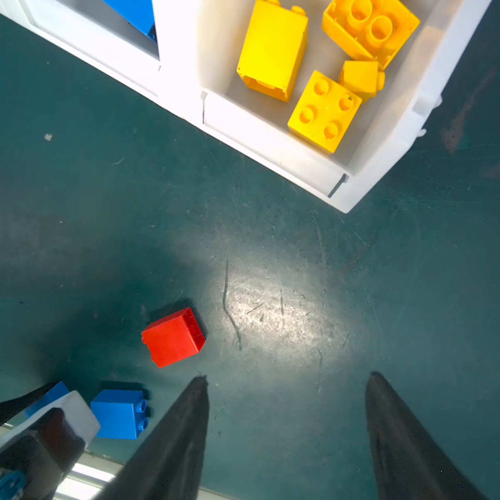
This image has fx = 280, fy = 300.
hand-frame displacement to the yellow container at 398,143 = right: 5.4 centimetres, then up: 6.8 centimetres, then forward: 7.2 centimetres
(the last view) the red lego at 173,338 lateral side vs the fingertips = left
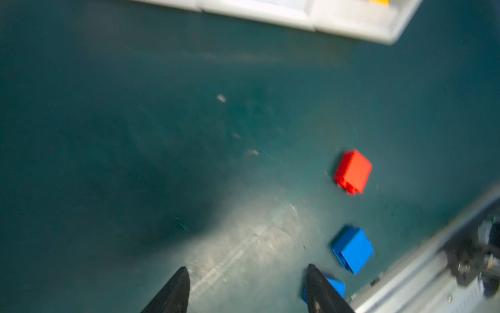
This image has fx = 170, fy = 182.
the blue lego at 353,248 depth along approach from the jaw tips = 7.4 centimetres
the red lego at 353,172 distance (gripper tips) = 17.1 centimetres
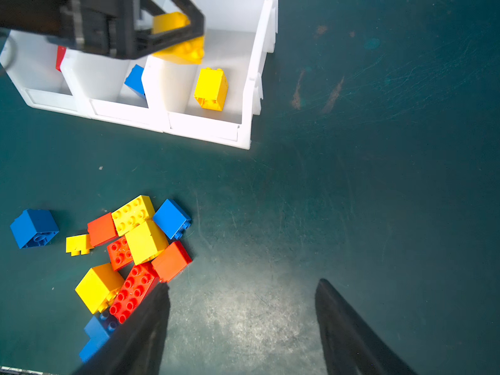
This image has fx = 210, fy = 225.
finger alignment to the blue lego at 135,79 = left: 14.7 centimetres, then up: 7.5 centimetres
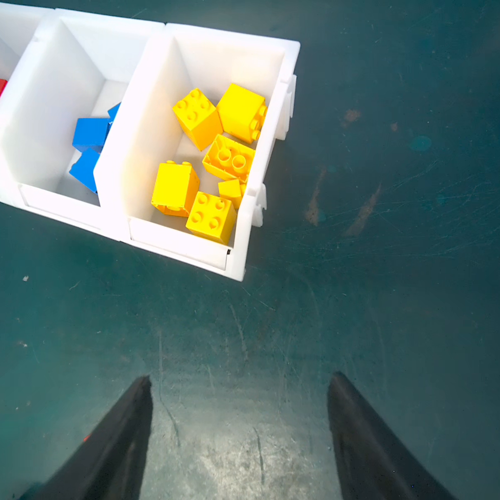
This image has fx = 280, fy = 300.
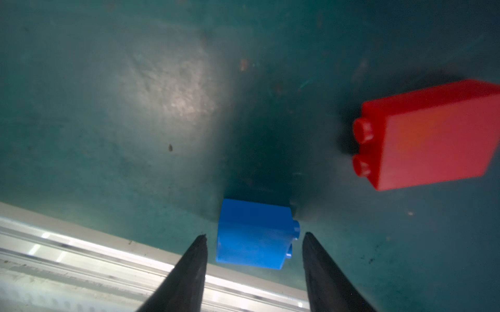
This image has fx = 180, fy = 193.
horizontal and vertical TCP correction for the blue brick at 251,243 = right: 0.1 centimetres, then up: 0.6 centimetres
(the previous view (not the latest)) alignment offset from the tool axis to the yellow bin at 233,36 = right: 0.0 centimetres, then up: 12.8 centimetres
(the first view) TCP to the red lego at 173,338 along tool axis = 10.5 centimetres
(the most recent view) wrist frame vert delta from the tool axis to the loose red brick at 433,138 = up: 6.2 centimetres
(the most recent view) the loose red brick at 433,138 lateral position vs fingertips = right: 6.9 centimetres
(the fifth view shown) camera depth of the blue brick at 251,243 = 9.3 centimetres
